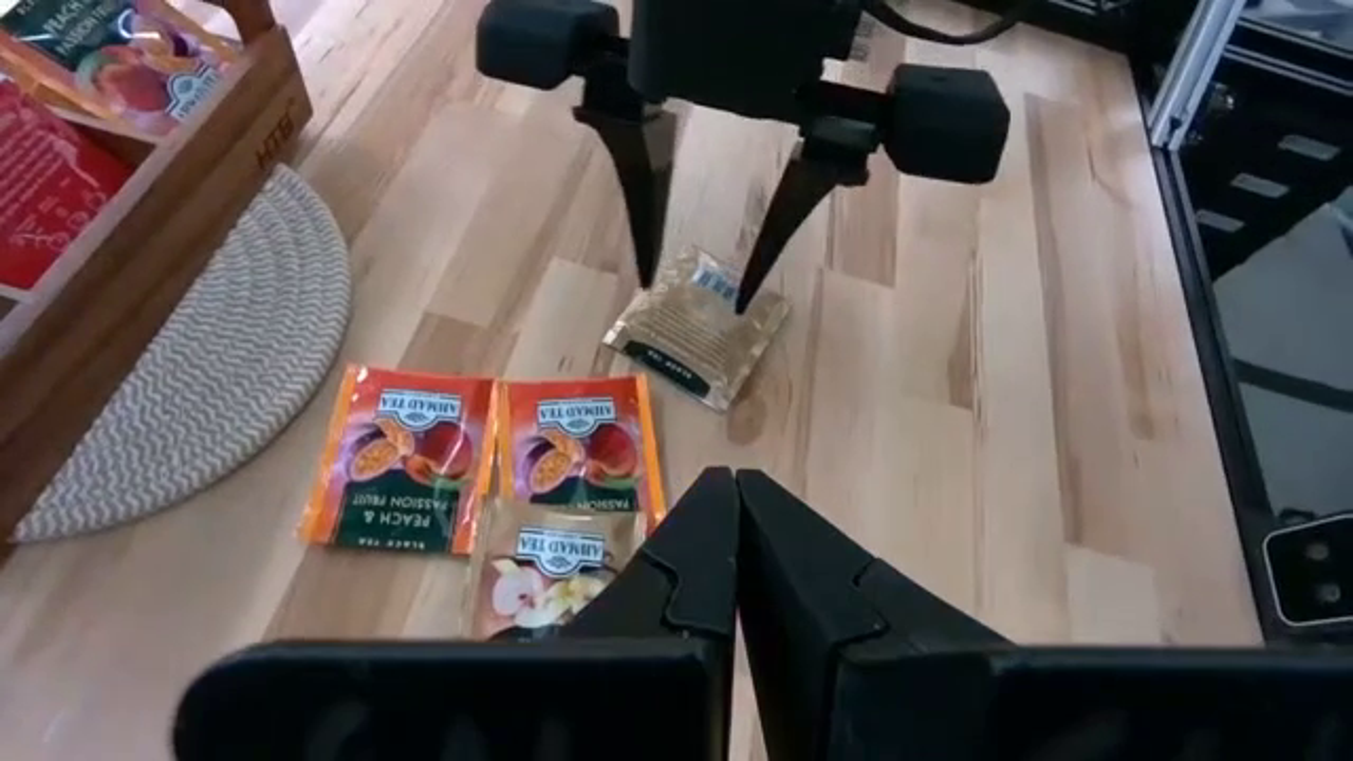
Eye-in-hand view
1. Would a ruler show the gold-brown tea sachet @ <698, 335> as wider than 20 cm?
nope
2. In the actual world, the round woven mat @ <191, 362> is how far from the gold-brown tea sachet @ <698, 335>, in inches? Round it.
8 in
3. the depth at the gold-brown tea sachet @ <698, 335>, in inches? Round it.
13 in
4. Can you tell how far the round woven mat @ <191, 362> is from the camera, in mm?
270 mm
